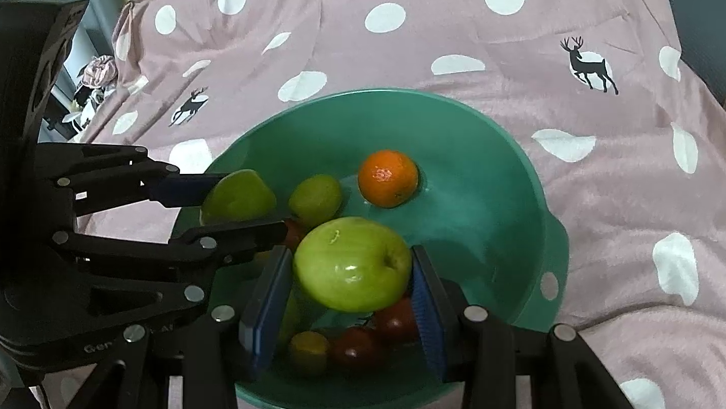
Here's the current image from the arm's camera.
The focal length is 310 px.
Q: To close the gap between the green apple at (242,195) and the orange at (388,175) by moving only the orange at (388,175), which way should the arm slide it in the image, left or right? Answer in JSON.
A: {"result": "left"}
Q: For someone facing the lens head-on, which arm, right or left, could reach the green apple without crossing their body? Answer in JSON.
A: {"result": "right"}
Q: With only the camera's flash lighting them and equally reflective surfaces, which should I tell someone will look brighter, the orange at (388,175) or the green apple? Answer in JSON.
A: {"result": "the green apple"}
Q: If this image loads line by line from the bottom up, which of the fruit at (351,264) or the orange at (388,175) appears on screen first? Answer in JSON.
A: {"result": "the fruit"}
Q: Would an on-camera flash light the fruit at (351,264) less strongly than the green apple? Answer in JSON.
A: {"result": "no"}
